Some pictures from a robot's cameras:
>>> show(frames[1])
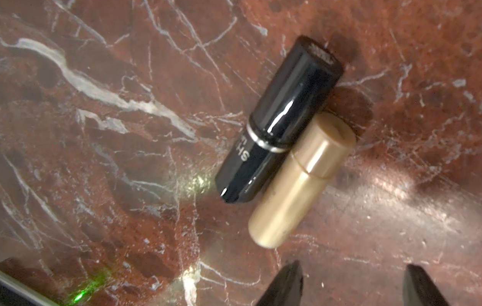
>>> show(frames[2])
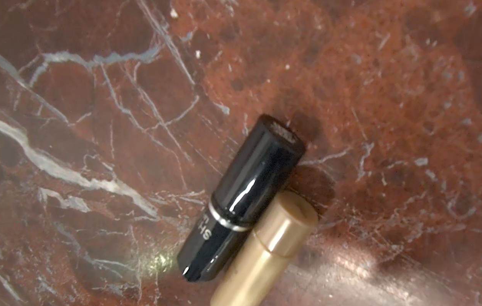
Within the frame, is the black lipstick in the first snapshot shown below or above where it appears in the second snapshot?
above
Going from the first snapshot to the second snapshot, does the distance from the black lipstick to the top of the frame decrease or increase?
increase
